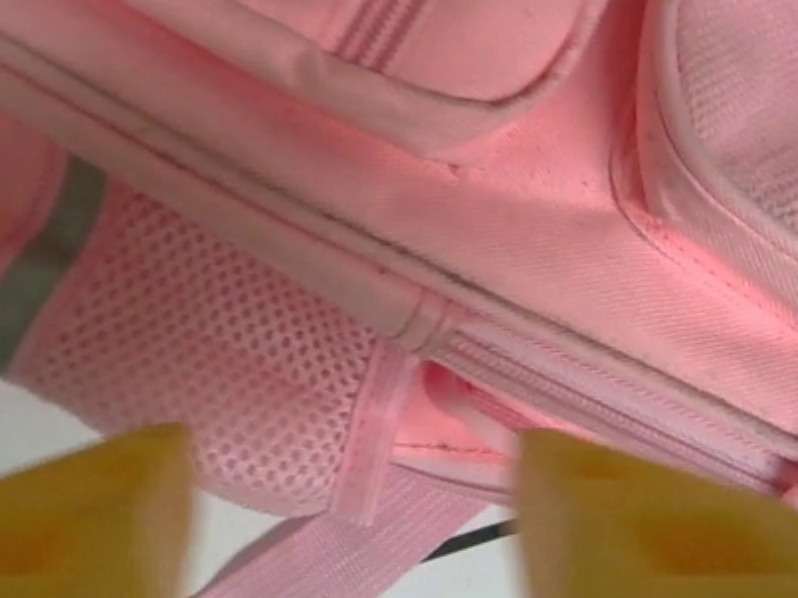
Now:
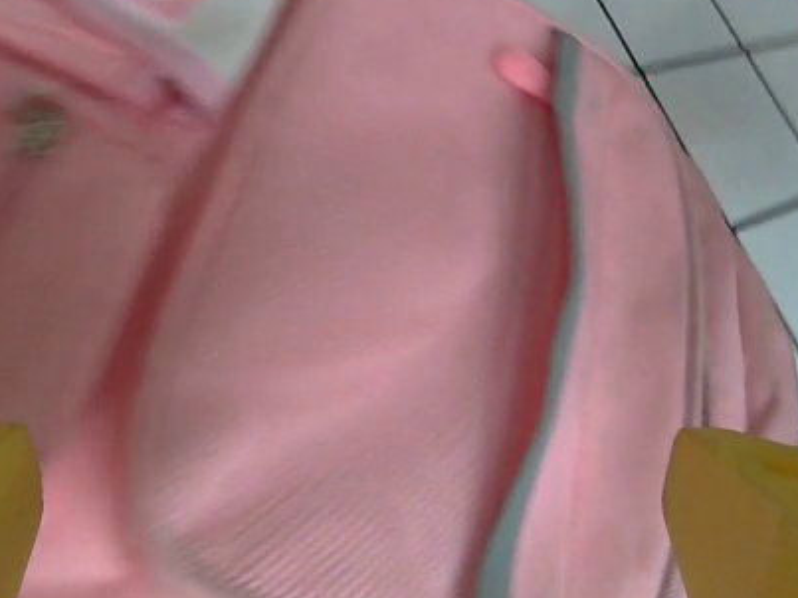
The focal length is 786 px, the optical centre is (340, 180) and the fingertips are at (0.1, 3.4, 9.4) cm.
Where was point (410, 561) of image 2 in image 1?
out of view
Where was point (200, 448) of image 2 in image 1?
[721, 82]
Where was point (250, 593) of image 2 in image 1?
[786, 227]
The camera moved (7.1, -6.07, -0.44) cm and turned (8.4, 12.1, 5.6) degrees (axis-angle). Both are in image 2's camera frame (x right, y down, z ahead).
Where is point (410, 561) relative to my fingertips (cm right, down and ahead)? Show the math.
In image 1: out of view, so can't triangulate
Depth by eye: about 17.4 cm
Right of the camera = (x - centre x) * depth / focal length = (410 - 340) * 17.4 / 786 = 1.5 cm
Down from the camera = (y - centre y) * depth / focal length = (561 - 180) * 17.4 / 786 = 8.4 cm
From the fingertips = (right, down, depth) - fingertips = (1.5, 8.4, 17.4) - (0.1, 3.4, 9.4) = (1.4, 5.0, 8.0) cm
Between the fingers? no
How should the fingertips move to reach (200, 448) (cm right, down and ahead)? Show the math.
In image 1: (721, 82)
Lens distortion: small
With the camera's turn undone = (721, 82) rotated by (-8.4, -12.1, -5.6) degrees = (525, 175)
Disparity in x = 525 - 200 = 325 px
Pixels from centre = 525 - 340 = 185 px
Depth = (focal length * move right - pixels from centre * move ahead) / disparity = (786 * 7.1 - 185 * (-0.44)) / 325 = (5580.6 - (-81.4)) / 325 = 5662 / 325 = 17.4 cm
Right of the camera = (x - centre x) * depth / focal length = (200 - 340) * 17.4 / 786 = -3.1 cm
Down from the camera = (y - centre y) * depth / focal length = (448 - 180) * 17.4 / 786 = 5.9 cm
From the fingertips = (right, down, depth) - fingertips = (-3.1, 5.9, 17.4) - (0.1, 3.4, 9.4) = (-3.2, 2.5, 8.0) cm
Between the fingers? no
